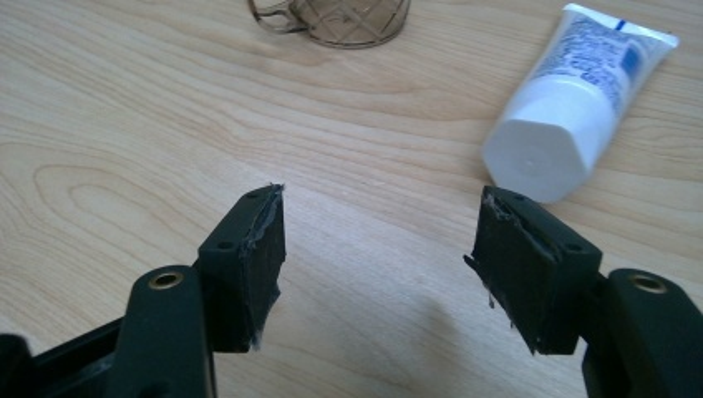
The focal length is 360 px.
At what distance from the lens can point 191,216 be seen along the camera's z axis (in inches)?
5.57

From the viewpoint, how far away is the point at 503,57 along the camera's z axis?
0.666ft

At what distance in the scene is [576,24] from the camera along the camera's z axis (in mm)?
178

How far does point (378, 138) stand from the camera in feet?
0.545

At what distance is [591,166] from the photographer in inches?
4.63

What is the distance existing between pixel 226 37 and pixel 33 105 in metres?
0.103

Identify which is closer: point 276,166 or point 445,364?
point 445,364

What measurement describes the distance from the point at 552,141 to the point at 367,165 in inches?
2.80

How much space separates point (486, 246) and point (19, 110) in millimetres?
222

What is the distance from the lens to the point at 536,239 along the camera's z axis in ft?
0.245

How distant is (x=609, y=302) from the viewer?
6.2 cm

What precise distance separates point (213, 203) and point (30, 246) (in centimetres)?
6.7

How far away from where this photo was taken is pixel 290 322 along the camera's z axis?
0.390 feet

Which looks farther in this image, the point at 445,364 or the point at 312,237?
the point at 312,237

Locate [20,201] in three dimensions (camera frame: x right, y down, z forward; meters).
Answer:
(-0.134, 0.001, 0.145)

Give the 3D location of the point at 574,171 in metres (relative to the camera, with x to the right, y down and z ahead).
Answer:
(0.074, -0.009, 0.119)

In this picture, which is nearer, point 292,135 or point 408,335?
point 408,335

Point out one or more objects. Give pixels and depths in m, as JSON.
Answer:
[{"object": "white plastic toothpaste tube", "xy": [572, 105], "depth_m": 0.121}]
